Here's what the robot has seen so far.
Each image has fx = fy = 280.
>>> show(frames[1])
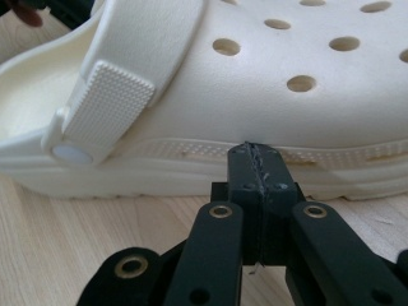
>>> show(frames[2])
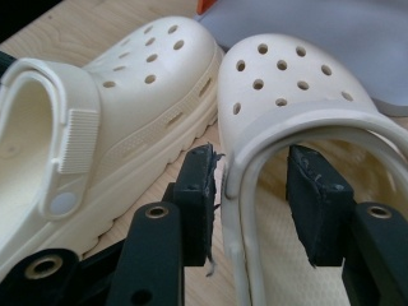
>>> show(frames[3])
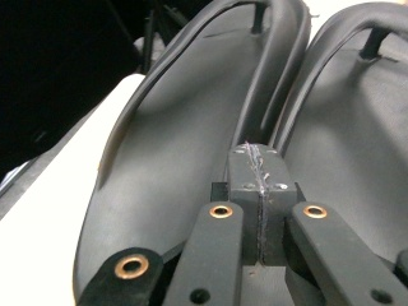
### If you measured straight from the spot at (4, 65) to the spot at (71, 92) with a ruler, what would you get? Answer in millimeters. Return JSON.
{"result_mm": 252}

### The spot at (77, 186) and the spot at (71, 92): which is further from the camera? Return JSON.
{"result": "spot at (71, 92)"}

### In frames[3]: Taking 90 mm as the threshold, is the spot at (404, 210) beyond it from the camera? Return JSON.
{"result": true}

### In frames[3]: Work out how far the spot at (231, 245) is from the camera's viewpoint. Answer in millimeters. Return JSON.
{"result_mm": 62}

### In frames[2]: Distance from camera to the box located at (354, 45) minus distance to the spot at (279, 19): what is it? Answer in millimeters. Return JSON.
{"result_mm": -45}

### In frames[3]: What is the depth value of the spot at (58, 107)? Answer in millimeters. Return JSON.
{"result_mm": 1204}

